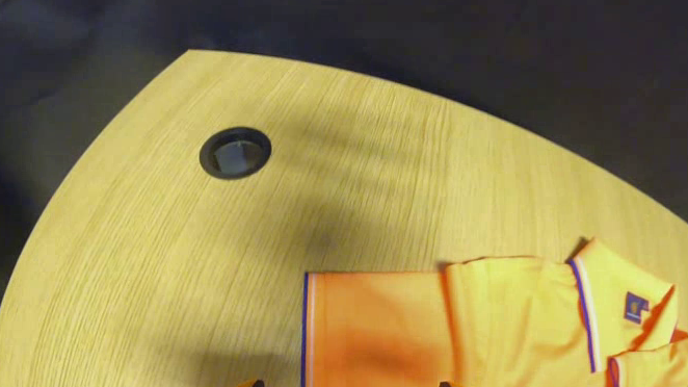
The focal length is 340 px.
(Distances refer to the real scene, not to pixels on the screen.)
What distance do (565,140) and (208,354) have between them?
15.46 inches

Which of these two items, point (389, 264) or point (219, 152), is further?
point (219, 152)

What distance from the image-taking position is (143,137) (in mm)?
254

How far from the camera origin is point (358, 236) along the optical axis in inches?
8.52

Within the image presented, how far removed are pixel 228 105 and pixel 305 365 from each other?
249 millimetres

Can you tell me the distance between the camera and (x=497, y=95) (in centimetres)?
29.2

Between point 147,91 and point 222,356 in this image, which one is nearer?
point 222,356

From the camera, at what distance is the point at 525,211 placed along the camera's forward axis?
24.6 centimetres

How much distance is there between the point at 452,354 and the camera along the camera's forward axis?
0.569 feet

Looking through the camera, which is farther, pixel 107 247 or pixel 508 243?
pixel 508 243

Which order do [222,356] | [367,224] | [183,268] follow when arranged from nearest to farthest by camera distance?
[222,356] → [183,268] → [367,224]

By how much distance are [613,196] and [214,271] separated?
1.283 feet

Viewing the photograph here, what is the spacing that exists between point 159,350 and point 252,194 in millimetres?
133

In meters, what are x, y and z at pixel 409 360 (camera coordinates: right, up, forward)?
(0.039, -0.110, 0.169)

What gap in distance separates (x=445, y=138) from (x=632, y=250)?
9.18 inches

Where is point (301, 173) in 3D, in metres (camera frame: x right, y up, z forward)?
(-0.031, 0.017, 0.243)

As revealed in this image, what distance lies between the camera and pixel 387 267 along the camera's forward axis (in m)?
0.205

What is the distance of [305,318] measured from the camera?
0.589ft

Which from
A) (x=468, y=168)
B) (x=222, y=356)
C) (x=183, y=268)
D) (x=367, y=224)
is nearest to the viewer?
(x=222, y=356)

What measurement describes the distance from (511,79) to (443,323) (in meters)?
0.252

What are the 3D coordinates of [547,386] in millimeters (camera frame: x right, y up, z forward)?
(143, -143, 160)

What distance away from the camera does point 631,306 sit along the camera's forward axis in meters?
0.198

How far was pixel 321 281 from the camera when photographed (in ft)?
0.639
